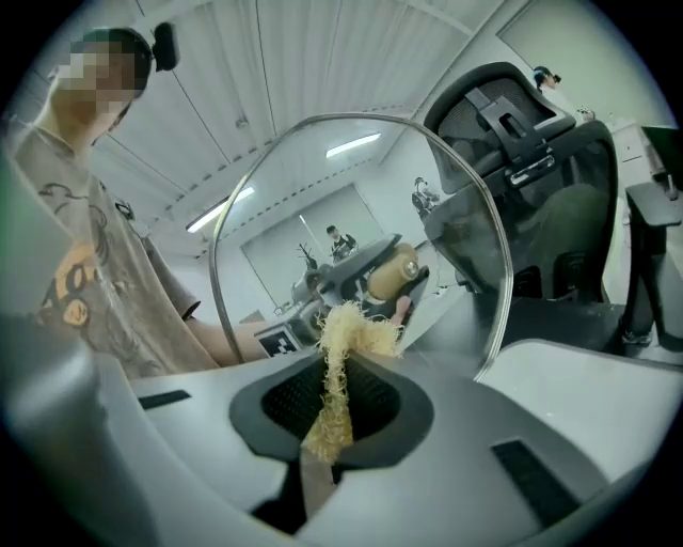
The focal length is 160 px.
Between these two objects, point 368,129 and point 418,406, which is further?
point 368,129

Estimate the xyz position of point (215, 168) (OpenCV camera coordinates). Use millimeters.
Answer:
(-1691, -1378, 1665)

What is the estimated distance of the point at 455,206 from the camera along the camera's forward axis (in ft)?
0.932

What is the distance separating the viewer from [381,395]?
0.067 m

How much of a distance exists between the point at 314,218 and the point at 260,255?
67.14 inches

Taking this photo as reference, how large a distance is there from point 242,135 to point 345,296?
2.453 metres

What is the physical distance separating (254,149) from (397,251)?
268.3 centimetres

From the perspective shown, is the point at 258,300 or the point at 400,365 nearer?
the point at 400,365

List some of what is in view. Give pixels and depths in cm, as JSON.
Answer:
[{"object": "pale fibre scrubber", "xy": [349, 330], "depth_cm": 10.8}]

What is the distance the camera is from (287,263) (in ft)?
13.218

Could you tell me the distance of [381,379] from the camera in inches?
2.64

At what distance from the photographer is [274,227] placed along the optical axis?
3977 millimetres

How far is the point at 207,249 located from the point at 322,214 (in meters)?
3.188

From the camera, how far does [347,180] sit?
13.691 feet

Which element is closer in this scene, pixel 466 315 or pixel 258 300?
pixel 466 315

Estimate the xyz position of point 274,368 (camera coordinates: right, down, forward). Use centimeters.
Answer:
(-3.2, 5.0, 7.0)

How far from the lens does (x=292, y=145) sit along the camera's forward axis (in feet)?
6.604

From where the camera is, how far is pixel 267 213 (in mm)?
3869
